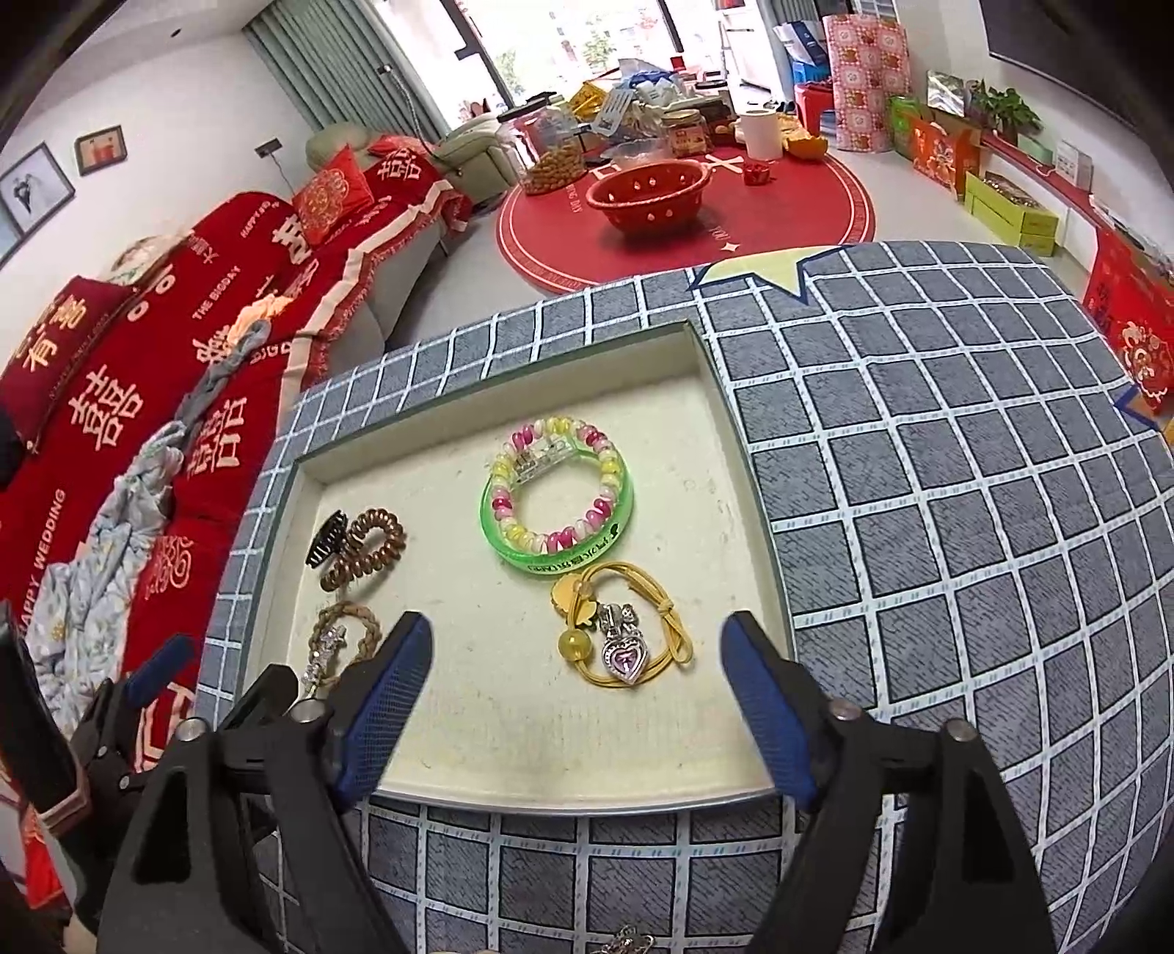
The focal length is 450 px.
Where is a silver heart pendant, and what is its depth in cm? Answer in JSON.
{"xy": [625, 654], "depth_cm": 16.9}
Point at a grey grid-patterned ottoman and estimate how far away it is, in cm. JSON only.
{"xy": [939, 478], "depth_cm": 15.8}
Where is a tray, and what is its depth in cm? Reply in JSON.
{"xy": [507, 730], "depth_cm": 17.3}
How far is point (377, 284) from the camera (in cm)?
124.0
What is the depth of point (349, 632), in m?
0.229
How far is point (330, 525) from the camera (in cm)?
25.3
